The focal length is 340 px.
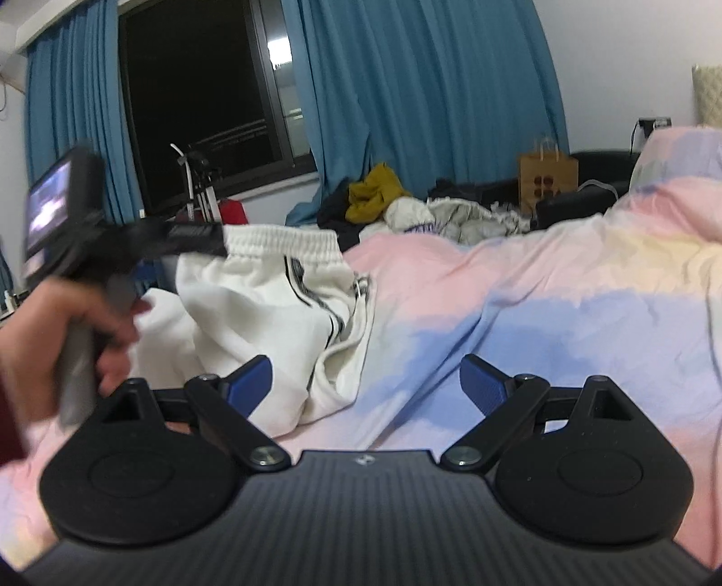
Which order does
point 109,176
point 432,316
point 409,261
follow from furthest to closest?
point 109,176 → point 409,261 → point 432,316

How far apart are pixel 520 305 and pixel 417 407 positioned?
0.695ft

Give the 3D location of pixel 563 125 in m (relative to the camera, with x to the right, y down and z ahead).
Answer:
(1.165, -0.946, 1.594)

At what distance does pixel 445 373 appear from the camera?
32.3 centimetres

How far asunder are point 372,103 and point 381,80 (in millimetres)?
132

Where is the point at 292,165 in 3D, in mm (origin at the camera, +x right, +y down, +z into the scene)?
(-397, -617, 1649)

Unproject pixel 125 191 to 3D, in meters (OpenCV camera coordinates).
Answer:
(-1.287, -0.486, 1.383)

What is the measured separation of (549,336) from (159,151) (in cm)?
202.4

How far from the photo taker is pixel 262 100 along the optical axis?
5.157 feet

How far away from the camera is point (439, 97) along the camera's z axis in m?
1.500

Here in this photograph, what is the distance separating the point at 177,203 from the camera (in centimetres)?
159.1

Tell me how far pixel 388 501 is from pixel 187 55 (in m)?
2.187

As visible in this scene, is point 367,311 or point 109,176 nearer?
point 367,311

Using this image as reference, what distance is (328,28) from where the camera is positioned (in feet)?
4.157

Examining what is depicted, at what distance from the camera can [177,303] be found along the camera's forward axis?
0.419 m

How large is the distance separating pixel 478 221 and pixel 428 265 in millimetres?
730

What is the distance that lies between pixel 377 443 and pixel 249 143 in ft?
5.813

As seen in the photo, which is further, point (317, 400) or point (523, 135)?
point (523, 135)

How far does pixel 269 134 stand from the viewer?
1.638 metres

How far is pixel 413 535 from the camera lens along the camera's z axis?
0.041 meters

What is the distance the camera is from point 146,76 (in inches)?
54.19

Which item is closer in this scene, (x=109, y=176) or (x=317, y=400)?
(x=317, y=400)

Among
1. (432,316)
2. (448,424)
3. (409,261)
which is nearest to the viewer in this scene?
(448,424)
